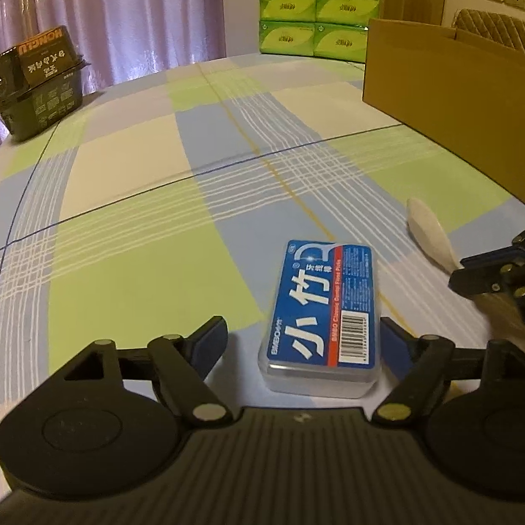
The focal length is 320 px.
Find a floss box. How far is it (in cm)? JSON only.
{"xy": [321, 314], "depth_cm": 14.1}
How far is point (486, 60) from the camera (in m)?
0.230
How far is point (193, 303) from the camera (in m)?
0.187
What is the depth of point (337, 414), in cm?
6.0
